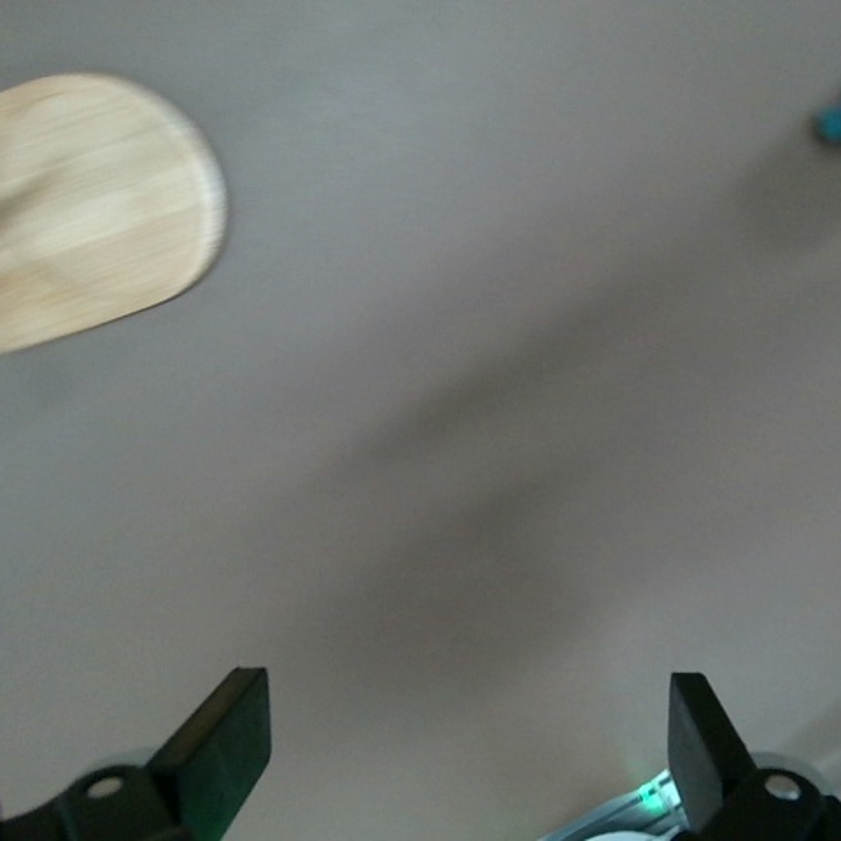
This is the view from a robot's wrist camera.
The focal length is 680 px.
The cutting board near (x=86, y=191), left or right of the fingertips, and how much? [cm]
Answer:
Close to 25.0 centimetres to the left.
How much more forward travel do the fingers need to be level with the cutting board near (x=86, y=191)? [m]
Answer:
I'd say 0.260 metres.
